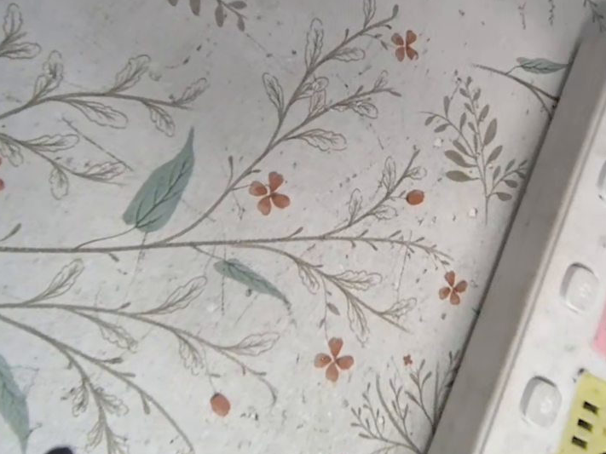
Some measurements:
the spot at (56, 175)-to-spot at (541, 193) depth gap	36 millimeters
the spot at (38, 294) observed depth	189 millimeters
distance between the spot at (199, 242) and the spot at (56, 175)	48 millimeters
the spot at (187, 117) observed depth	196 millimeters
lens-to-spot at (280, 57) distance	203 millimeters
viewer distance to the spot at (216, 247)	203 millimeters
